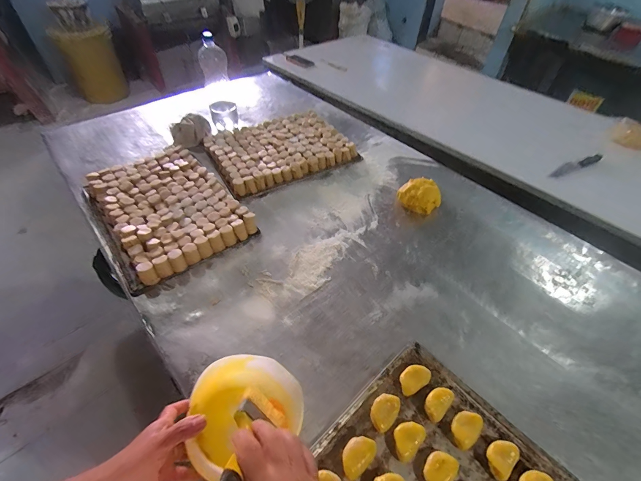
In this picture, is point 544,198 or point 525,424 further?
point 544,198

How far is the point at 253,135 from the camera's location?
1080 millimetres

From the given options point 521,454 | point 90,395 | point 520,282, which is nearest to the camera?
point 521,454

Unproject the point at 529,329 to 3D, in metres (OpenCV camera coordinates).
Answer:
(0.455, 0.193, 0.689)

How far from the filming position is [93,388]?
4.308 ft

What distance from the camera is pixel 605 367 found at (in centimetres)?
63.2

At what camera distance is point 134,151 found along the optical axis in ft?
3.490

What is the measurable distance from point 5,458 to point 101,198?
1125 mm

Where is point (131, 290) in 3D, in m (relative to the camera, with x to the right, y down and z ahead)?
(-0.419, 0.111, 0.701)

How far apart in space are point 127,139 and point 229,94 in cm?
41.1

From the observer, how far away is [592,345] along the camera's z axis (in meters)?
0.662

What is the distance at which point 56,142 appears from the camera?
1.092 metres

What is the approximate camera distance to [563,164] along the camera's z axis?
1.091 m

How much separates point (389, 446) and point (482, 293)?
0.397 meters

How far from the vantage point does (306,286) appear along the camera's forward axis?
29.37 inches

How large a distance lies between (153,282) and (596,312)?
1002mm

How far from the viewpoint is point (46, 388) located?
1299 millimetres

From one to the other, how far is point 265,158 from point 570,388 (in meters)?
0.935

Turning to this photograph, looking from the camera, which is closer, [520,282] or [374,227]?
[520,282]

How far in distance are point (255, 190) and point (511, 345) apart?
744mm

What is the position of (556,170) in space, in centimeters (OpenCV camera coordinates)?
(79.7, -23.6, 106.7)

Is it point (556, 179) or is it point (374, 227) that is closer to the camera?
point (374, 227)

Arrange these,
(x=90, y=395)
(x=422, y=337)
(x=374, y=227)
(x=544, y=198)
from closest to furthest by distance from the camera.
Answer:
(x=422, y=337) → (x=374, y=227) → (x=544, y=198) → (x=90, y=395)
